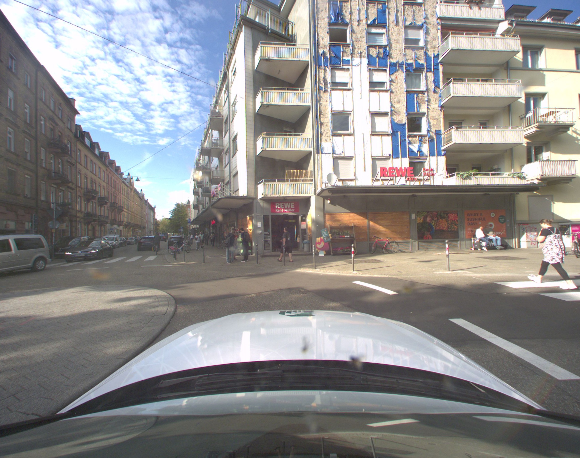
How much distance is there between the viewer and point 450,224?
13404mm

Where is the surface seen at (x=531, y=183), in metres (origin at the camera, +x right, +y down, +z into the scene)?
(12.73, -2.32, 11.66)

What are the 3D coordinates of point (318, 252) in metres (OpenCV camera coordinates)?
(1.43, 1.46, 12.73)

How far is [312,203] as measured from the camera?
12937 millimetres

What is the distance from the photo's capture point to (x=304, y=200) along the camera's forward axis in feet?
45.5

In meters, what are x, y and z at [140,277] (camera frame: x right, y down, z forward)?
(-5.48, 1.77, 7.74)

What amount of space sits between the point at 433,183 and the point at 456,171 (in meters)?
1.23

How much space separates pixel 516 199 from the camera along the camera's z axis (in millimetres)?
13914

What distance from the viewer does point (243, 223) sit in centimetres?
1576

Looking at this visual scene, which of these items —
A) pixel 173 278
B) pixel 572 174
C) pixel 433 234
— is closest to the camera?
pixel 173 278

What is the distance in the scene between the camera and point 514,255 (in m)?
10.4

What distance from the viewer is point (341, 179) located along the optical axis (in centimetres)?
1308

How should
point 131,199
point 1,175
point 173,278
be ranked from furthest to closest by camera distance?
point 131,199 > point 1,175 > point 173,278

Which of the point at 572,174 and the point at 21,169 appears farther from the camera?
the point at 21,169

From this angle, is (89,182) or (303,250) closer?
(303,250)

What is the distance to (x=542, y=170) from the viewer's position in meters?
13.1

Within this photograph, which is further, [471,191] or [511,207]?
[511,207]

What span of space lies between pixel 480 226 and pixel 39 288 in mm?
20126

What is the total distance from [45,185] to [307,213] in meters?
29.0

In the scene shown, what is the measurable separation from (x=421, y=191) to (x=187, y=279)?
1183 cm

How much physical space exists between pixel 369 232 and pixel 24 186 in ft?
98.8

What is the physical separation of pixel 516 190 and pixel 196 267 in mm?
17449

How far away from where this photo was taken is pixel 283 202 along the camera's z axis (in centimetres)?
1379
